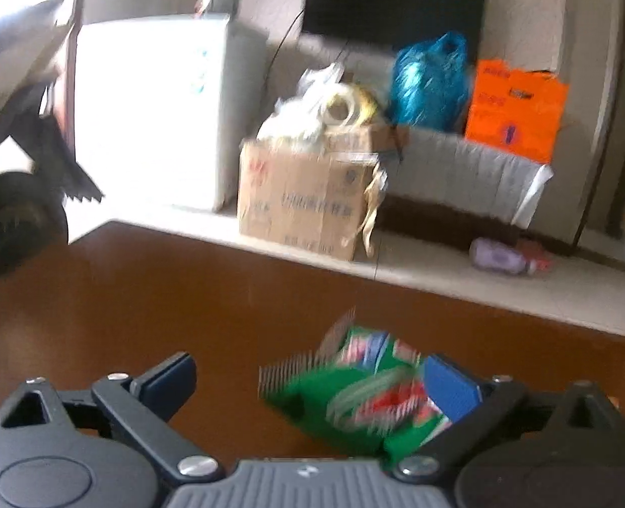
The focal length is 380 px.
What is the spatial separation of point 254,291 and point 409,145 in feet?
4.402

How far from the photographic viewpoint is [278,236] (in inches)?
56.25

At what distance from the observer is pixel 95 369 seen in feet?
0.763

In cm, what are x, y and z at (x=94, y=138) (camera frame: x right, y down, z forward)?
(-105.7, -57.2, 156.3)

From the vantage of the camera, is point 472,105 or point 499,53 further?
point 499,53

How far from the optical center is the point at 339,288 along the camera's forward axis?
37.4 cm

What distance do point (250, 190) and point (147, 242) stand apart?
0.998 meters

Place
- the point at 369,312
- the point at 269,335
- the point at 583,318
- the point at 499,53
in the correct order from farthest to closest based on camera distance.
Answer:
the point at 499,53 → the point at 583,318 → the point at 369,312 → the point at 269,335

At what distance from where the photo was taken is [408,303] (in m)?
0.364

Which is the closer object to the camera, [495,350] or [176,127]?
[495,350]

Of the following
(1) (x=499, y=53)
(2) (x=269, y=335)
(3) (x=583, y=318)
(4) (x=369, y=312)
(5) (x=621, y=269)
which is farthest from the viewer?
(5) (x=621, y=269)

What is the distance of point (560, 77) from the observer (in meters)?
1.537

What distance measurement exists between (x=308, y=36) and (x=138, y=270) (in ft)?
5.881

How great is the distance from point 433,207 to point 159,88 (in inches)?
51.34

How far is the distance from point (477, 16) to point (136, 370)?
2019 millimetres

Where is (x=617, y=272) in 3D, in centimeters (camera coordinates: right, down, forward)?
(196.2, 10.2, 184.1)

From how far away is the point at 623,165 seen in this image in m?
2.596

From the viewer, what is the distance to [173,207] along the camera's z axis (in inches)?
65.11

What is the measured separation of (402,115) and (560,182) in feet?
3.417

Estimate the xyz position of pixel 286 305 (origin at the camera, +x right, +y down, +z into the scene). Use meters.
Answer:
(-0.023, 0.046, 0.339)

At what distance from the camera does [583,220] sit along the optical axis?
1811 millimetres

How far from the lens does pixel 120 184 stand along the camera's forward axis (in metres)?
1.645

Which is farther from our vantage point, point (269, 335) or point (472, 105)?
point (472, 105)
